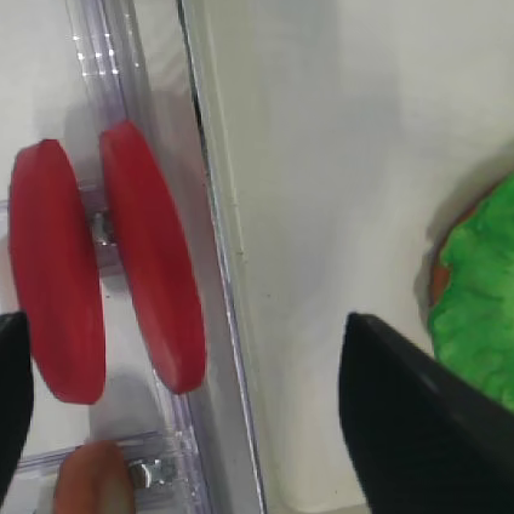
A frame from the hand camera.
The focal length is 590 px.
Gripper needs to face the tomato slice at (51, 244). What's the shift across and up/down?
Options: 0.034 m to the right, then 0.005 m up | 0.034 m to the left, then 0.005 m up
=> 0.034 m to the left, then 0.005 m up
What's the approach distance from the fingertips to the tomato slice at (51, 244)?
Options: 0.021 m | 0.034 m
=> 0.034 m
